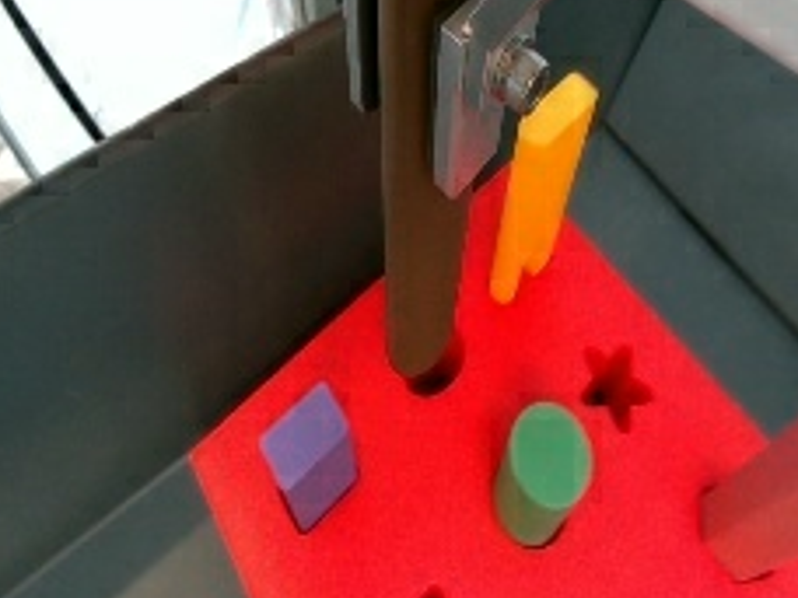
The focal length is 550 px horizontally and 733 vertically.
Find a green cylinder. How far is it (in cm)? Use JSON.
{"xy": [544, 473], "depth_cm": 21.5}
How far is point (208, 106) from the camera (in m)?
0.251
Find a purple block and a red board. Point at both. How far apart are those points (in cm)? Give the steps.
Purple block: pixel (309, 456), depth ≈ 21.9 cm
Red board: pixel (631, 578), depth ≈ 24.3 cm
Offset across the image ≈ 14.9 cm
Depth offset = 24.3 - 21.9 = 2.4 cm
Straight-line distance = √(offset across the image² + depth offset²) = √(14.9² + 2.4²) = 15.1 cm
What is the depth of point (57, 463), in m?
0.274
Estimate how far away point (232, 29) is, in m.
0.332
